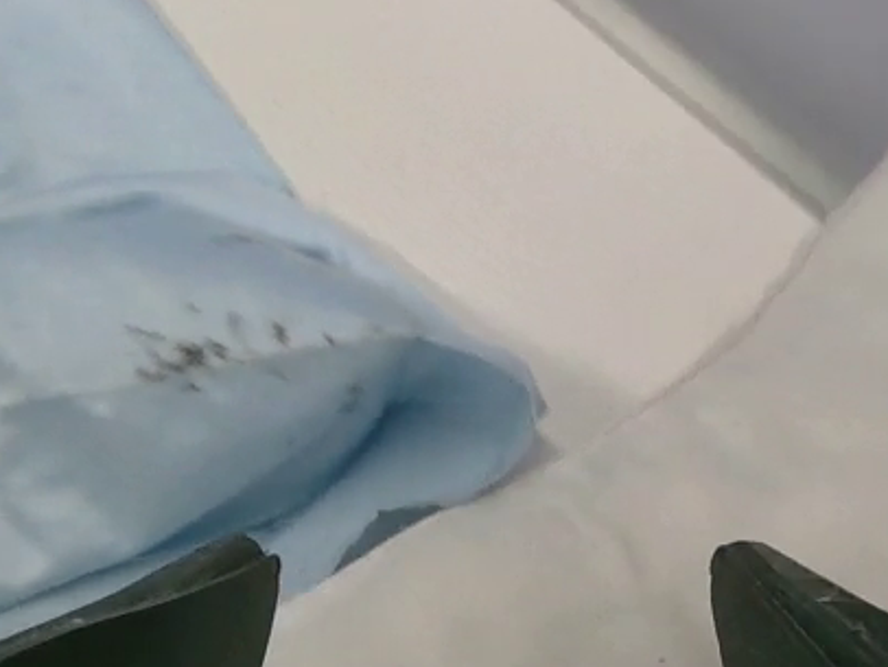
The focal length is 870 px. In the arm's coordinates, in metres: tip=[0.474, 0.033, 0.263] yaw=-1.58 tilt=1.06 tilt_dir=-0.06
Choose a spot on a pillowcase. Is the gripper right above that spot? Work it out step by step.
Pillowcase: at (73, 366)
Spot straight below the gripper: (442, 590)
Gap right in the picture ≈ -0.145 m
Gap up in the picture ≈ 0.081 m
Picture right, in the arm's axes = (cos(yaw), sin(yaw)) = (cos(-1.58), sin(-1.58)) = (-0.009, -1.000)
Picture up, in the arm's axes = (-sin(yaw), cos(yaw)) = (1.000, -0.009)
Move = gap right * picture right + gap up * picture up = -0.145 * (-0.009, -1.000) + 0.081 * (1.000, -0.009) = (0.082, 0.144) m
New position = tip + move = (0.474, 0.033) + (0.082, 0.144) = (0.556, 0.177) m
Length of the move = sqrt(0.082^2 + 0.144^2) = 0.166 m
Lined up (within 0.02 m)? 0.166 >= 0.02, so no
